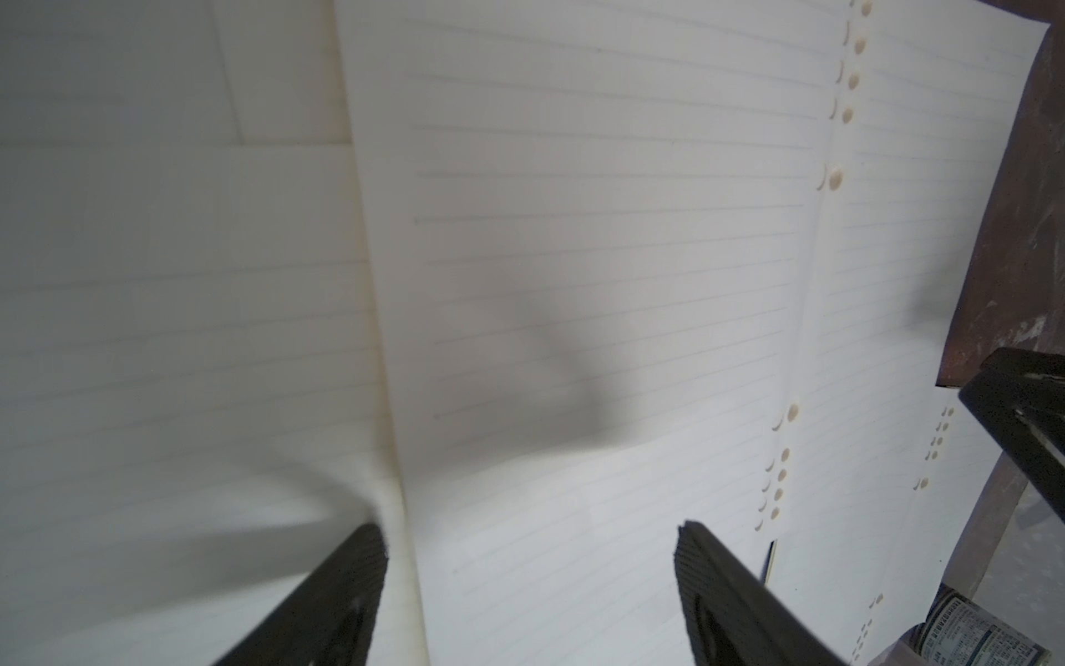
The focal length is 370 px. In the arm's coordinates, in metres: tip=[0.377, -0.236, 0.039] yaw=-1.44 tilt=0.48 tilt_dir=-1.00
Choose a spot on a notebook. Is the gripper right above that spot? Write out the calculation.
Notebook: pixel (674, 197)
Spot straight below the gripper: (505, 498)
Error right in the picture ≈ 0.048 m
Error up in the picture ≈ 0.079 m
Picture right, in the arm's axes = (cos(yaw), sin(yaw)) = (cos(-1.44), sin(-1.44)) = (0.130, -0.991)
Picture up, in the arm's axes = (-sin(yaw), cos(yaw)) = (0.991, 0.130)
Move = error right * picture right + error up * picture up = 0.048 * (0.130, -0.991) + 0.079 * (0.991, 0.130) = (0.085, -0.037) m
Target = tip + move = (0.377, -0.236) + (0.085, -0.037) = (0.462, -0.273) m
Length of the move = sqrt(0.085^2 + (-0.037)^2) = 0.093 m
Lined up (within 0.02 m)? 0.093 >= 0.02, so no
